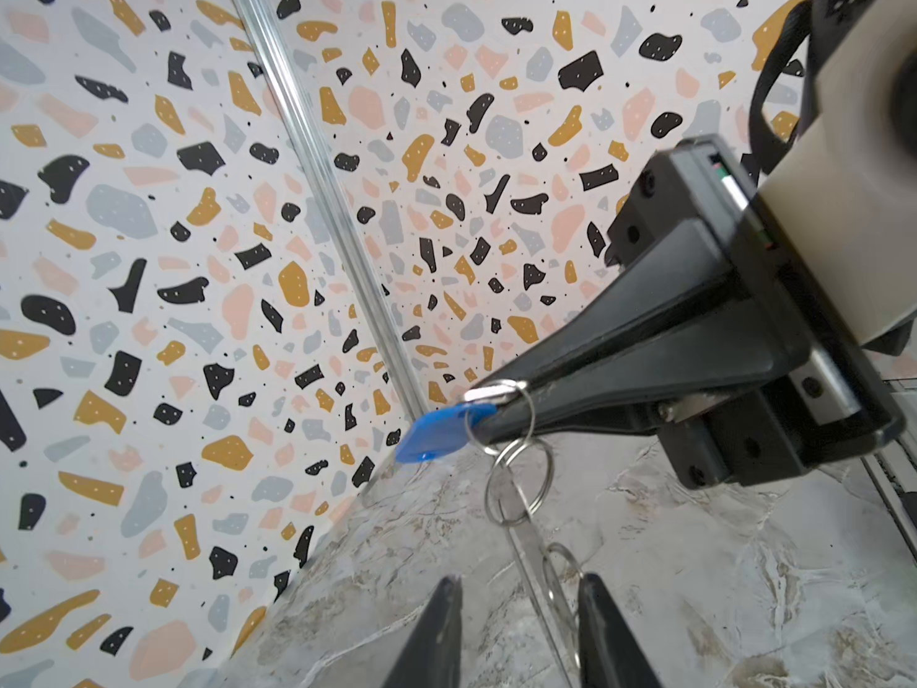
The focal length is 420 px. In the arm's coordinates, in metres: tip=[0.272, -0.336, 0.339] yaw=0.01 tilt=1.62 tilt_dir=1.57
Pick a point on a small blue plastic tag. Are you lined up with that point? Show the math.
Small blue plastic tag: at (429, 433)
Spot straight below the gripper: below the picture
Gap right in the picture: about -0.016 m
Gap up in the picture: about 0.033 m
Picture right, in the arm's axes = (cos(yaw), sin(yaw)) = (cos(0.01), sin(0.01)) = (1.000, 0.010)
Picture up, in the arm's axes = (-sin(yaw), cos(yaw)) = (-0.010, 1.000)
Move = gap right * picture right + gap up * picture up = -0.016 * (1.000, 0.010) + 0.033 * (-0.010, 1.000) = (-0.016, 0.033) m
New position = tip + move = (0.272, -0.336) + (-0.016, 0.033) = (0.256, -0.303) m
Distance to move = sqrt((-0.016)^2 + 0.033^2) = 0.037 m
Lined up (within 0.02 m)? 0.037 >= 0.02, so no
